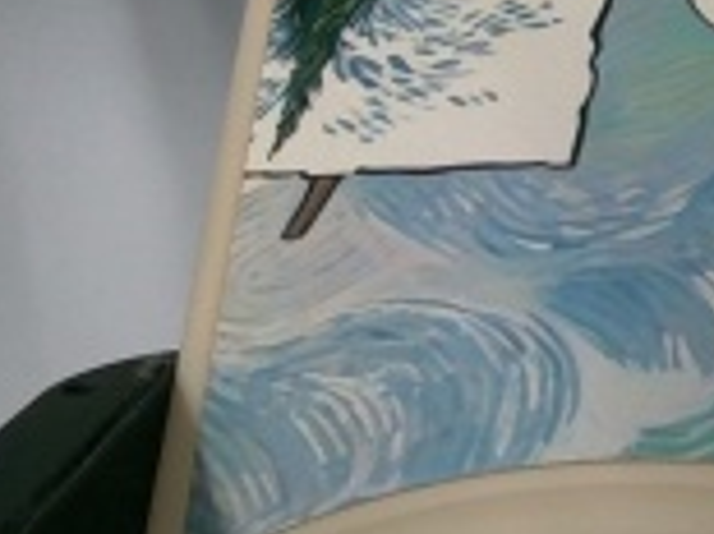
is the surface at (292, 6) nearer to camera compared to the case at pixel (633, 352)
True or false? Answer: False.
